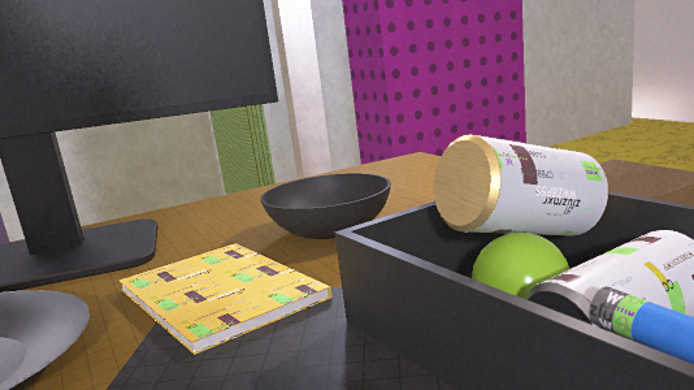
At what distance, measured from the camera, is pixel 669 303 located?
1.107ft

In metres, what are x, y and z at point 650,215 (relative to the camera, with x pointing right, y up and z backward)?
(0.226, -0.015, -0.433)

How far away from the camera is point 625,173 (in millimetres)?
2399

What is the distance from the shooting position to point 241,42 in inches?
28.20

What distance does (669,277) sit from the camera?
13.58 inches

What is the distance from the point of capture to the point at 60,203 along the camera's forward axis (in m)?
0.71

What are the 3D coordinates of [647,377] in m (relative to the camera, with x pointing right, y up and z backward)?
(0.126, -0.077, -0.241)

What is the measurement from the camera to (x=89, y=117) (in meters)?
0.69

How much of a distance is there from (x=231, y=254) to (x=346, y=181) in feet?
0.63

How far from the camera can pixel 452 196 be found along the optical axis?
410 mm

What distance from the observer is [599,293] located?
0.30m

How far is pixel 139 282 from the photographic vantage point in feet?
1.91

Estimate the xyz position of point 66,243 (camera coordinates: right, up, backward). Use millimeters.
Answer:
(-326, -58, -725)

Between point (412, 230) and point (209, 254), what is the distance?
25.3 centimetres
